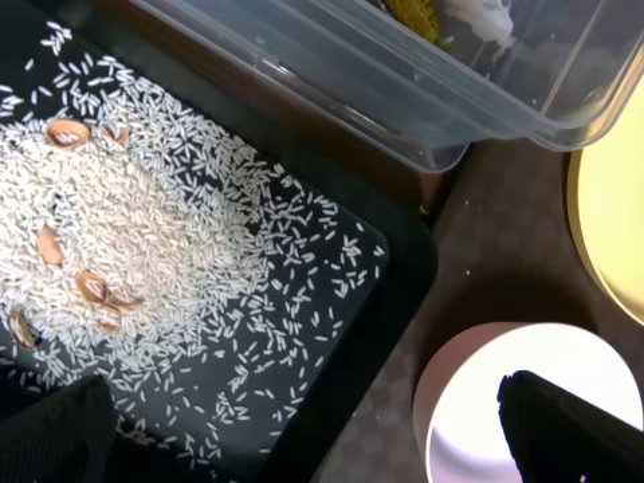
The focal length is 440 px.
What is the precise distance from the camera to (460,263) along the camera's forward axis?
0.839 feet

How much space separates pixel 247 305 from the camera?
23.3 cm

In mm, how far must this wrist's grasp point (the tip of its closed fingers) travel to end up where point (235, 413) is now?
160

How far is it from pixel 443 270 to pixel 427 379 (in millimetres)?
62

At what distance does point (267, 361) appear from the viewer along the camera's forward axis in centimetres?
23.8

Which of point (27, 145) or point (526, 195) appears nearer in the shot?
point (27, 145)

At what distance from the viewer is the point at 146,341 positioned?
22.5 cm

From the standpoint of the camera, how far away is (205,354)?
0.231m

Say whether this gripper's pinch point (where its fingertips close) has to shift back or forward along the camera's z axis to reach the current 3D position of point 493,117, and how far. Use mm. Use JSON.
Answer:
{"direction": "forward", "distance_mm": 58}

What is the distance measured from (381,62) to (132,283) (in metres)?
0.160

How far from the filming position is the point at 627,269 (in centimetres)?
27.4

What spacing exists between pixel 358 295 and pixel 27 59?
0.207 m

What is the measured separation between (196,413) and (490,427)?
17.4 cm

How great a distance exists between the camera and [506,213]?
260 millimetres

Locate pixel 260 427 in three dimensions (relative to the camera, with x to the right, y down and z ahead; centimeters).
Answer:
(-3.4, 10.4, 24.1)

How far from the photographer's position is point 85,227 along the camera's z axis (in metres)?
0.214

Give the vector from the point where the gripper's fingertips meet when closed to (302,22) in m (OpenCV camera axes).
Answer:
(-0.002, -0.116, 0.067)

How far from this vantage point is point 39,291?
0.697 feet

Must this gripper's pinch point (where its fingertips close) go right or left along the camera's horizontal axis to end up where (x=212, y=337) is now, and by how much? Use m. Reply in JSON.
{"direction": "left", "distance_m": 0.054}

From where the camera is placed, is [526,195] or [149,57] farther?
[526,195]

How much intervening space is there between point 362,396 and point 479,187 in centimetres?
13.5

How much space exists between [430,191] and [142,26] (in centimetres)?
17.4

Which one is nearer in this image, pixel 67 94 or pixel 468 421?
pixel 67 94

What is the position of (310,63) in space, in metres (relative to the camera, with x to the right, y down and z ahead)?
(-0.006, -0.084, 0.207)

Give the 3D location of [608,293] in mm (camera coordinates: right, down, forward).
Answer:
(166, 30, 258)
